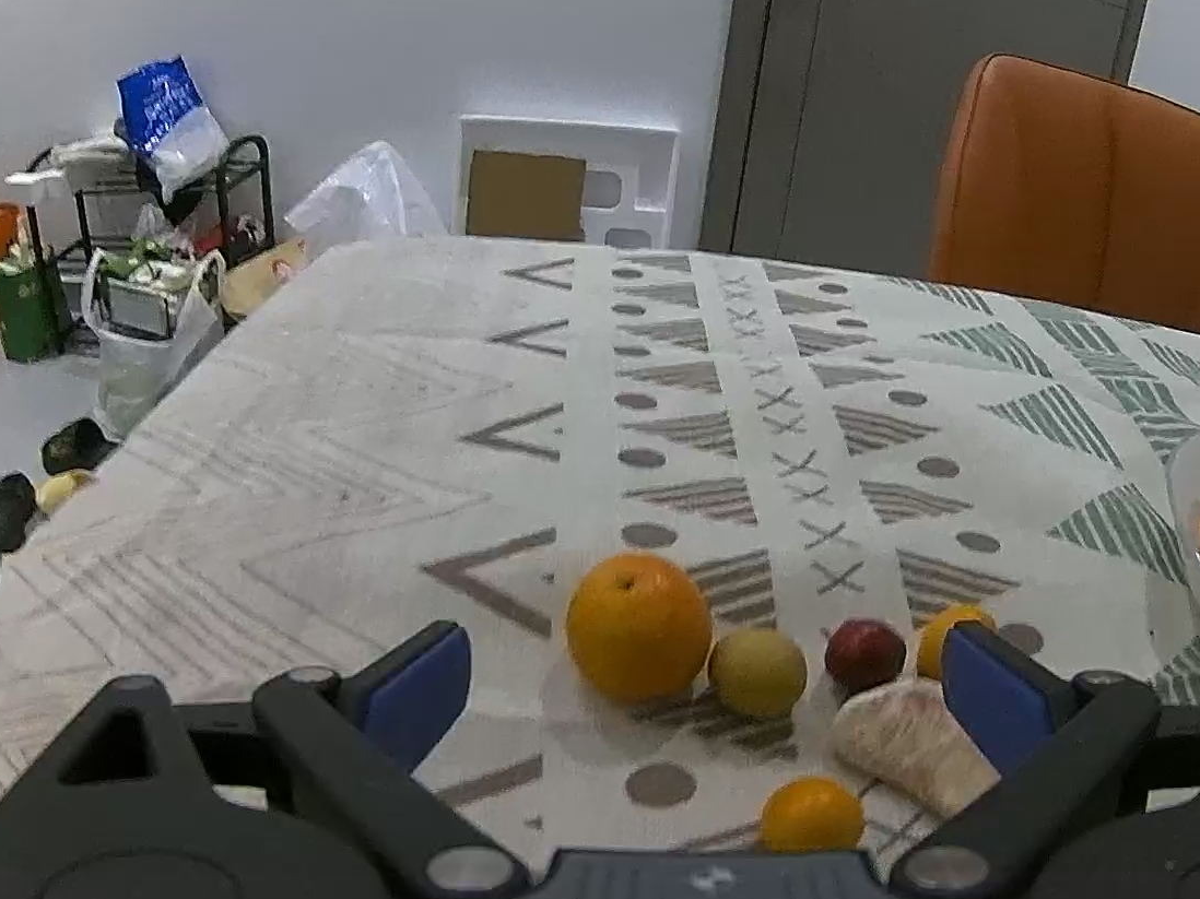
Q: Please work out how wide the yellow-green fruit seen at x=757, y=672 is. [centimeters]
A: 2.8 centimeters.
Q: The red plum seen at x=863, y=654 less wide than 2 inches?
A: Yep.
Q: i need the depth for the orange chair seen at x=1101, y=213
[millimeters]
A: 767 millimeters.
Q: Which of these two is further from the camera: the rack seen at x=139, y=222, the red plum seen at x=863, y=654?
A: The rack.
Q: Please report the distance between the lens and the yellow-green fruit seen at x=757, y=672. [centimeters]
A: 21.9 centimeters.
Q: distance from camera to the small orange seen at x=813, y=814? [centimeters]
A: 18.0 centimeters.
